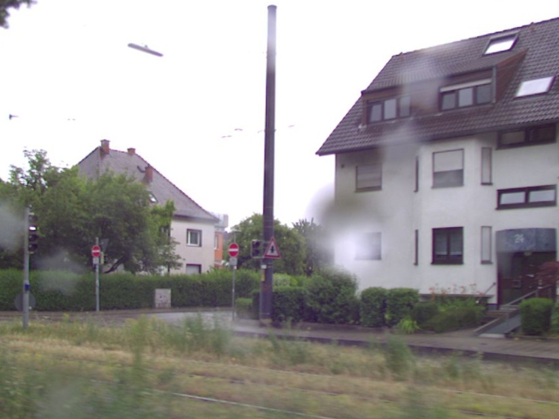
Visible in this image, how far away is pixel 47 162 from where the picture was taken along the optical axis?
36832mm

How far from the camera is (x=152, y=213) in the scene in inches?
1783

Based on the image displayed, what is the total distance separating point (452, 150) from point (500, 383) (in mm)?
16241

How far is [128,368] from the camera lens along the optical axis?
1146cm

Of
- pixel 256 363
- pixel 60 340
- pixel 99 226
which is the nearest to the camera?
pixel 256 363

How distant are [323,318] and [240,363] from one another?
35.1 feet

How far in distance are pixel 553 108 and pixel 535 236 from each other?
163 inches

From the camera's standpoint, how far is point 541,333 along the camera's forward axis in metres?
18.8

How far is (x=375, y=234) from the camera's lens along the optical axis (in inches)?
1092

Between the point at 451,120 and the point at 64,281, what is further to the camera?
the point at 64,281

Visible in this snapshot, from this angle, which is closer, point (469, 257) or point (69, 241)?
point (469, 257)

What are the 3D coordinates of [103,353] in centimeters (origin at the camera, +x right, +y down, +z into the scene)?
(-364, 289, 1361)

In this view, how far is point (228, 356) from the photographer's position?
44.3 ft

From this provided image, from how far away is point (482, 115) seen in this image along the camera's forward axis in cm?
2489

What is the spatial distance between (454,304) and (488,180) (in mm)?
4508

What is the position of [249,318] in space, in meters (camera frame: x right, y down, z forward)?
(-1.17, 4.07, 25.50)

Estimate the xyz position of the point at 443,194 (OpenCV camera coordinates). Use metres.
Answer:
(5.93, -0.47, 25.21)

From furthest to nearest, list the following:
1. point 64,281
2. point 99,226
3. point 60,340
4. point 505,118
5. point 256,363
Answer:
point 99,226, point 64,281, point 505,118, point 60,340, point 256,363

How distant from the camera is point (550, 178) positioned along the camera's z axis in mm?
23540

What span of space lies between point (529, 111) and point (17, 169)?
27180 mm

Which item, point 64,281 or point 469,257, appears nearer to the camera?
point 469,257

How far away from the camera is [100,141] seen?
5579 cm

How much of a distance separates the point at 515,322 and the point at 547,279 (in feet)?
5.55
